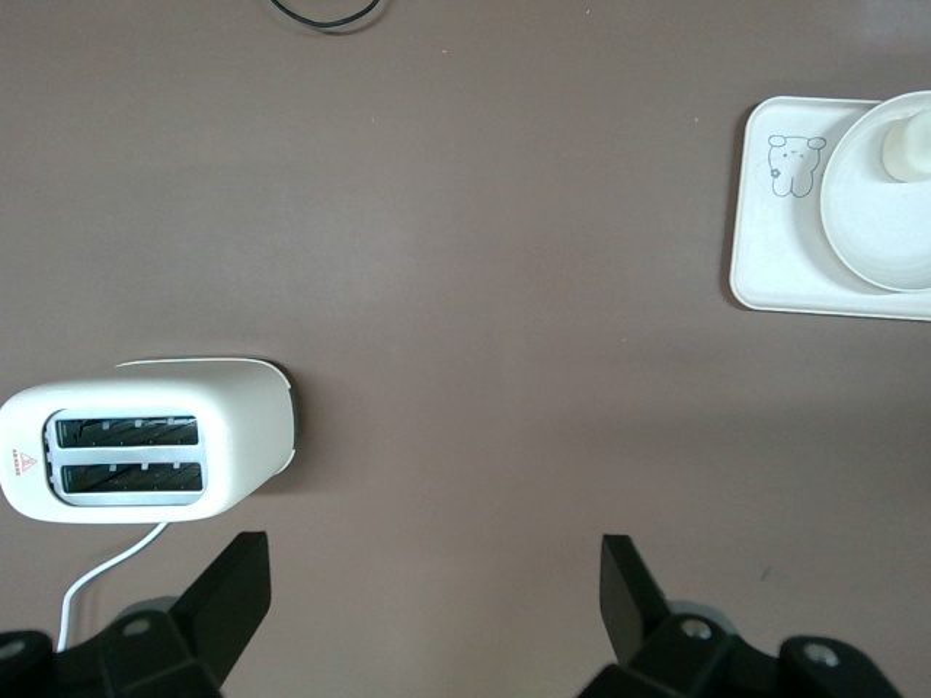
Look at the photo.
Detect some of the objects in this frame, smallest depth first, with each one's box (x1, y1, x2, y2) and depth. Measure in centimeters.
white plate: [820, 92, 931, 292]; 59.4 cm
white tray: [730, 97, 931, 320]; 60.1 cm

